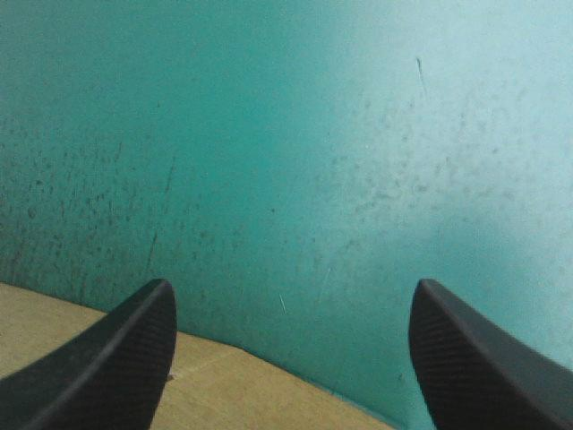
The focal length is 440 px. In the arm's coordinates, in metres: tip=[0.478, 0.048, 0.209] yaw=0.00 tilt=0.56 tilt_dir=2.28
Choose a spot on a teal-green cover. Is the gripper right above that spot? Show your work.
Teal-green cover: at (293, 159)
Where the gripper would land: (375, 267)
Error right in the image ~ -0.050 m
Error up in the image ~ 0.061 m
Image right, in the arm's axes = (cos(yaw), sin(yaw)) = (cos(0.00), sin(0.00)) = (1.000, 0.000)
Image up, in the arm's axes = (-sin(yaw), cos(yaw)) = (0.000, 1.000)
Move = error right * image right + error up * image up = -0.050 * (1.000, 0.000) + 0.061 * (0.000, 1.000) = (-0.050, 0.061) m
Target = tip + move = (0.478, 0.048) + (-0.050, 0.061) = (0.428, 0.109) m
Distance to move = sqrt((-0.050)**2 + 0.061**2) = 0.079 m
Lined up (within 0.02 m)? 0.079 >= 0.02, so no
